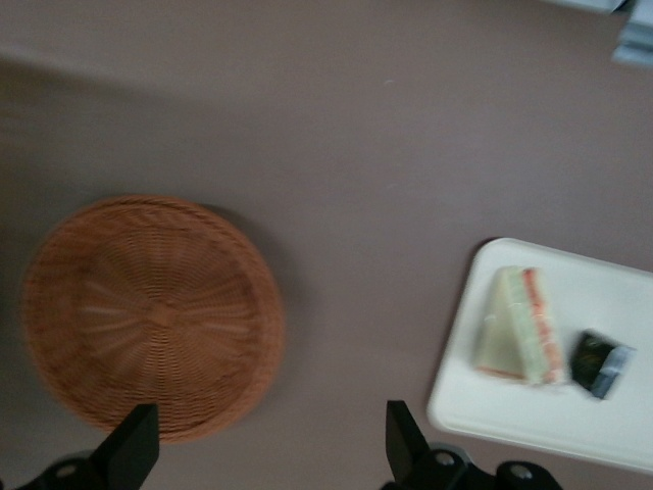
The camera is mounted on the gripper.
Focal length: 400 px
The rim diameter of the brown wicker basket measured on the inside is 27.2 centimeters.
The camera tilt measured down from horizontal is 82°.
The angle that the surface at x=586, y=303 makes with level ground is 0°.
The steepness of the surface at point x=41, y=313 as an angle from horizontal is 55°.
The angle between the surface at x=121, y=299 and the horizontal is 2°.
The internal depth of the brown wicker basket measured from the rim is 4.5 centimeters.
